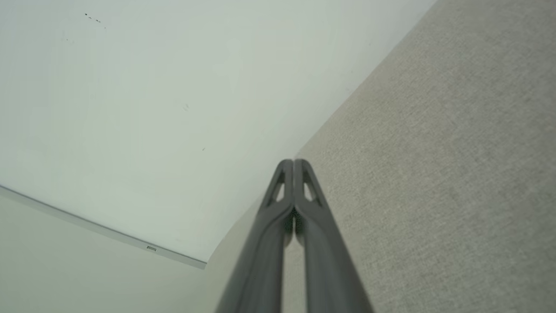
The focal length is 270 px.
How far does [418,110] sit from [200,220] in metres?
0.872

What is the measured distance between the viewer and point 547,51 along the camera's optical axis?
0.165 metres

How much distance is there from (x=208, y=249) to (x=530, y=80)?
110.5 centimetres

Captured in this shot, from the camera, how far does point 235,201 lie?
88.0cm

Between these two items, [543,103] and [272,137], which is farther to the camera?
[272,137]

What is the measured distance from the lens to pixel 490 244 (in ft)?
0.488

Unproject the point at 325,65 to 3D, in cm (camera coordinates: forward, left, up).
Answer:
(58.3, -10.6, 20.4)

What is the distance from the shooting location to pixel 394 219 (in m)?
0.217

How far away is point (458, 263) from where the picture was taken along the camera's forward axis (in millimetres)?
160

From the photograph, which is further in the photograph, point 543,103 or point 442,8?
point 442,8

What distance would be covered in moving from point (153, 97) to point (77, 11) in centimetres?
23.1

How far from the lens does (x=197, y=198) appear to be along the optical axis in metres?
0.893

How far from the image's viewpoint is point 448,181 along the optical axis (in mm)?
188

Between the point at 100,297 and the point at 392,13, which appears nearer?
the point at 392,13

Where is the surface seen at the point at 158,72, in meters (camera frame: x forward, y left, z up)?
(0.636, 0.283, 0.201)

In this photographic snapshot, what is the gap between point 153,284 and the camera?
3.474ft

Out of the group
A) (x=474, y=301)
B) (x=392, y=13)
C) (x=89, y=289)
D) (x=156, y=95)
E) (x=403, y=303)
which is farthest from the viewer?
(x=89, y=289)

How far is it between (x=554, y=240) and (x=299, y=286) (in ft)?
0.761

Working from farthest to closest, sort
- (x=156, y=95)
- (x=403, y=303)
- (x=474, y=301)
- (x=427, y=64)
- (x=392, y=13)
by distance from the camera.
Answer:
(x=156, y=95)
(x=392, y=13)
(x=427, y=64)
(x=403, y=303)
(x=474, y=301)

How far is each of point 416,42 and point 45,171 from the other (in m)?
1.093

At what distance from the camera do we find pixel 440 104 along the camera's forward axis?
0.230 metres

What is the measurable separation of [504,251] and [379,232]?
94mm

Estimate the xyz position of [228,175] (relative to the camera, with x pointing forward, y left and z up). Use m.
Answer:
(0.813, 0.149, -0.056)
